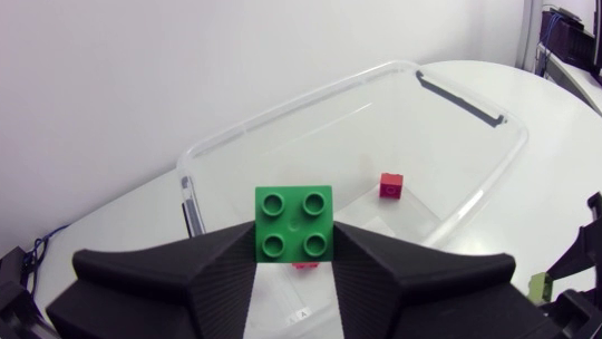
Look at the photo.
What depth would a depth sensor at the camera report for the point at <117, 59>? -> 31.5 cm or so.
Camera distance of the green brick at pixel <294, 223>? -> I'd say 10.1 cm.
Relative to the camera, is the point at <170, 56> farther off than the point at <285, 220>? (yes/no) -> yes
